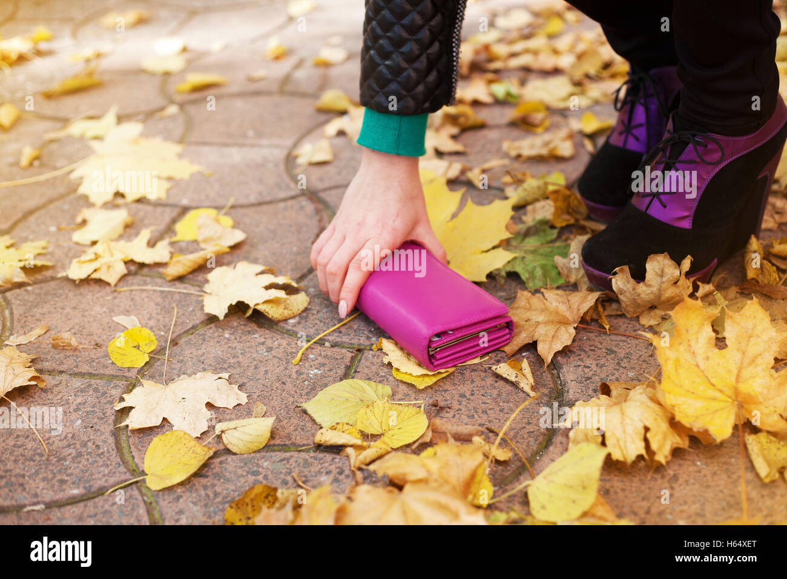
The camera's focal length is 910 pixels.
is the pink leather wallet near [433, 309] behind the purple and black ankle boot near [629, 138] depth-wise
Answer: no
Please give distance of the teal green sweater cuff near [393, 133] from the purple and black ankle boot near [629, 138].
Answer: 31.2 cm
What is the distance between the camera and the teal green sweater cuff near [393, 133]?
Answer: 91.9 cm
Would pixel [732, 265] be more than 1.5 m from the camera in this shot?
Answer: no
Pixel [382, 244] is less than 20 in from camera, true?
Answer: no
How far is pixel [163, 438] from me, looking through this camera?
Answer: 81.6 cm
